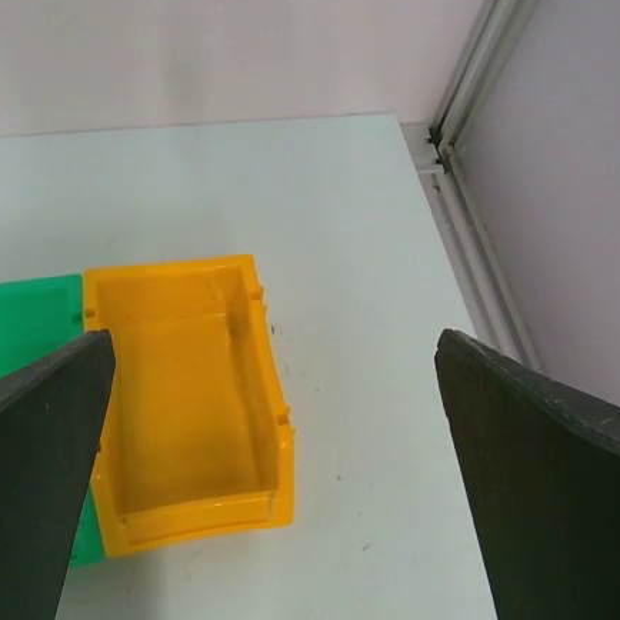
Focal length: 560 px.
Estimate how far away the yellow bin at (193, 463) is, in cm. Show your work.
True size: about 18.5 cm
Edge pixels: (175, 263), (199, 537)
Size in the image = sqrt((199 - 175)^2 + (537 - 263)^2) = 275 px
Distance from the camera = focal length * true size / size in the image = 560 * 18.5 / 275 = 37.7 cm
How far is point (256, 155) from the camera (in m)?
0.568
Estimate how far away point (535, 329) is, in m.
0.490
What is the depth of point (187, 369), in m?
0.441
